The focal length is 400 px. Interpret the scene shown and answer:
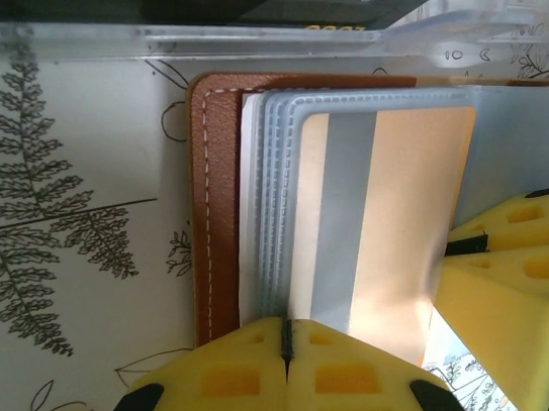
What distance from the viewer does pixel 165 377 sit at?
6.6cm

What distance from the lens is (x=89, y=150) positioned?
0.227 ft

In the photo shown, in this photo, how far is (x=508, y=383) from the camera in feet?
0.314

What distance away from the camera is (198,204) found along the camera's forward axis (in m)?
0.077

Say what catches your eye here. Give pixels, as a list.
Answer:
- clear tray (255, 37)

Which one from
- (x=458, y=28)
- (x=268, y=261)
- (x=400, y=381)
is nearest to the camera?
(x=400, y=381)

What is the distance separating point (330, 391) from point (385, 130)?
0.055 metres

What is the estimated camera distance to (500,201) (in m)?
0.131

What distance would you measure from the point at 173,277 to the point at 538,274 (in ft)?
0.289

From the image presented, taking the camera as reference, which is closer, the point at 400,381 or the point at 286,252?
the point at 400,381

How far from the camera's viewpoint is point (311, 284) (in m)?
0.092

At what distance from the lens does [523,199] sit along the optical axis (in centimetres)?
12.7

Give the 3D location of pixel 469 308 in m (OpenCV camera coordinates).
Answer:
(0.052, 0.027, 0.104)

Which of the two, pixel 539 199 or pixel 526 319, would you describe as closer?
pixel 526 319

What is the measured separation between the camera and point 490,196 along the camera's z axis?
12.7 centimetres

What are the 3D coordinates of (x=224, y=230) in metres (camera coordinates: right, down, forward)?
(-0.010, 0.005, 0.080)

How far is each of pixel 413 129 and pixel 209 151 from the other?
0.160 feet

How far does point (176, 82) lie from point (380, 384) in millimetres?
63
